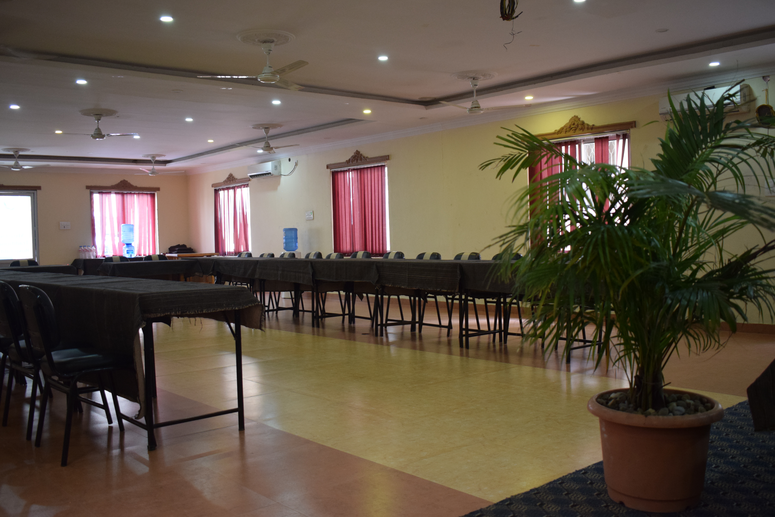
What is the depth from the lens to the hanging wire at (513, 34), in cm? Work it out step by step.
Opposite edges: (519, 15), (507, 50)
Real size parallel to the image plane ≈ 21.4 cm
Apparent size = √((519 - 507)² + (50 - 15)²) = 37 px
Focal length ≈ 710 px
Depth = focal length × real size / apparent size = 710 × 21.4 / 37 = 410.6 cm
